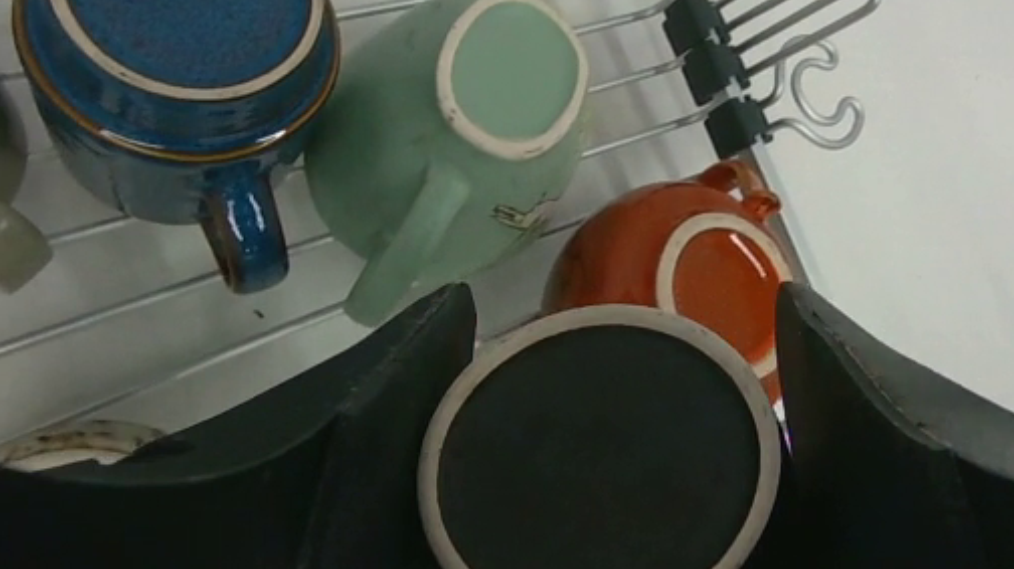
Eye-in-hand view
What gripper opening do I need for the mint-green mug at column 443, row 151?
Approx. 0.088 meters
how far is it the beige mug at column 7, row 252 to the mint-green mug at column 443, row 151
Approx. 0.097 meters
